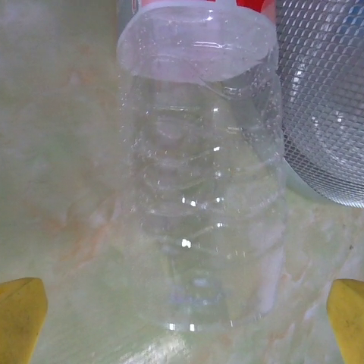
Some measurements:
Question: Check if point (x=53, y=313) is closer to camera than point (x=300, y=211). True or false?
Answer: true

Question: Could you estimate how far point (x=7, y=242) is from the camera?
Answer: approx. 11.9 centimetres

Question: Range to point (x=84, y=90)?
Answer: approx. 13.7 centimetres

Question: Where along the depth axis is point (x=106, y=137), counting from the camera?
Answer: approx. 14.0 centimetres

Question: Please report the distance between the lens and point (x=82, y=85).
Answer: approx. 13.7 centimetres

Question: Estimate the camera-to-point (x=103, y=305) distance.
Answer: approx. 13.5 centimetres

